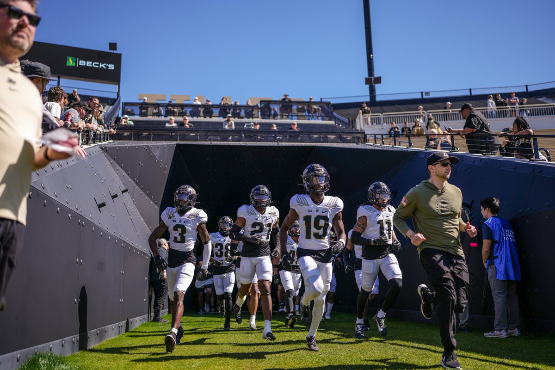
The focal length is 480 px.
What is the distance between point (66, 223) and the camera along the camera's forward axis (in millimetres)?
6258

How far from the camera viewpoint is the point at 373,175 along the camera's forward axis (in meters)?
15.2

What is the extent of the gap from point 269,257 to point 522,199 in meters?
4.61

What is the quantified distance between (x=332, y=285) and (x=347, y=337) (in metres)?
4.85

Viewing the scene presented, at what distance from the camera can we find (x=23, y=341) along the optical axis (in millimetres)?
4980

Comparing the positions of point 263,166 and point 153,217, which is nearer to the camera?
point 153,217

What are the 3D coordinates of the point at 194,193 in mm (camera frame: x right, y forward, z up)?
(-1502, 8758, -156)

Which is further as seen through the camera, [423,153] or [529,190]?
[423,153]

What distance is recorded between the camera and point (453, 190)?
19.6 feet

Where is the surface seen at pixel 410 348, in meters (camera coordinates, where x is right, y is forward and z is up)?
(1.92, 6.91, -2.35)

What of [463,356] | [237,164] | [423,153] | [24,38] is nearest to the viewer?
[24,38]

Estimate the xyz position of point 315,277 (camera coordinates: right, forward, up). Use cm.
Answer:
(54, 688, -132)

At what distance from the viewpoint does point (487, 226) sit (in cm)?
821

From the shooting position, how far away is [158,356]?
6.50m

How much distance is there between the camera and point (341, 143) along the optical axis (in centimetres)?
1756

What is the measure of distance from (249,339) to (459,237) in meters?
4.13

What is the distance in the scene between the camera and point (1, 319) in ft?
14.9

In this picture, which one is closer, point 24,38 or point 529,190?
point 24,38

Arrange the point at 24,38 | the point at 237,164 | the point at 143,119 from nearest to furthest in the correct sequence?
the point at 24,38
the point at 237,164
the point at 143,119

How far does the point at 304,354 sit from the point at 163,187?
1034 centimetres

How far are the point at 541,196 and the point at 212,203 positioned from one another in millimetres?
12841

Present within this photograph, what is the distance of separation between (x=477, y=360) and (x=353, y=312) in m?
8.94

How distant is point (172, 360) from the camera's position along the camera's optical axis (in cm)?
621
